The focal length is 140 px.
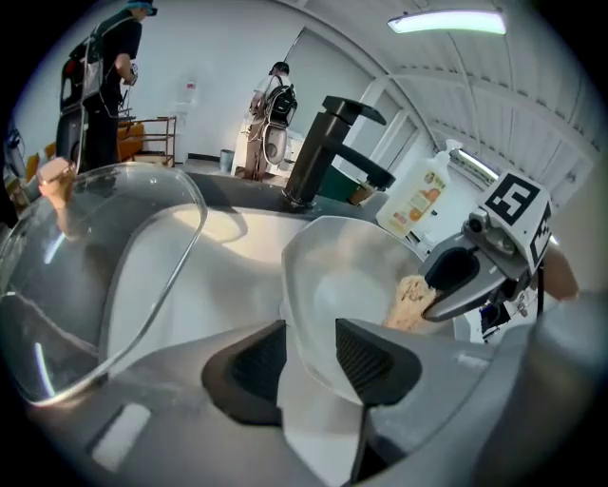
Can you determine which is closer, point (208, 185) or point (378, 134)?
point (208, 185)

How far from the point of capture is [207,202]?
0.161m

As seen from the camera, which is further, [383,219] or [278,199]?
[383,219]

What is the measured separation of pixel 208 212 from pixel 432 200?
47.0 cm

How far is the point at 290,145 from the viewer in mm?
1753

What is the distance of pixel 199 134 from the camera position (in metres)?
1.500

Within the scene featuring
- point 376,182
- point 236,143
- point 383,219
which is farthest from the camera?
point 236,143

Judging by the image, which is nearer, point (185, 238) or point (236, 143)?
point (185, 238)

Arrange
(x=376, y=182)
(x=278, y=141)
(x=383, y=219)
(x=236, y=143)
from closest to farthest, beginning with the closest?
(x=376, y=182)
(x=383, y=219)
(x=278, y=141)
(x=236, y=143)

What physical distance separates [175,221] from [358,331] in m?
0.216

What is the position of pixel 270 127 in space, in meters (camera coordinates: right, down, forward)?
(-0.378, -1.224, 1.214)

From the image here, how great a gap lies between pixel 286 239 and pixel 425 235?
13.212ft

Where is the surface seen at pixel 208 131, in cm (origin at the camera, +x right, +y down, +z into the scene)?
(-144.6, -168.4, 152.6)

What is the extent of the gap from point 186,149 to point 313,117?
83.58 inches

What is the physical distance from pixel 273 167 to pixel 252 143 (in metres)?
0.584

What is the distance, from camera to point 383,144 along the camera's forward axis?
2531mm

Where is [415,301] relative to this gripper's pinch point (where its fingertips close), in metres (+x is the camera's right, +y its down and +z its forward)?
(0.107, 0.006, 0.015)

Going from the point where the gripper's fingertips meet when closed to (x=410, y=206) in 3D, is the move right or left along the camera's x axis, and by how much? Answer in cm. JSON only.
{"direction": "right", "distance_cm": 25.9}

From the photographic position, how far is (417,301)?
124mm

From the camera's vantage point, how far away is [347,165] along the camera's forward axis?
2.800m

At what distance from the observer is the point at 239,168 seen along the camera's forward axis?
1.794 meters

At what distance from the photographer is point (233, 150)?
1.867 meters

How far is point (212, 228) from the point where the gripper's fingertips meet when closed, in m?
0.166

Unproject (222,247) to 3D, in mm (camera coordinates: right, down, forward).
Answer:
(-120, 2, 188)

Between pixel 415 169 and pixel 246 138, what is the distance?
196.3 centimetres

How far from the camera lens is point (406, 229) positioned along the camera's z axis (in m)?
0.348
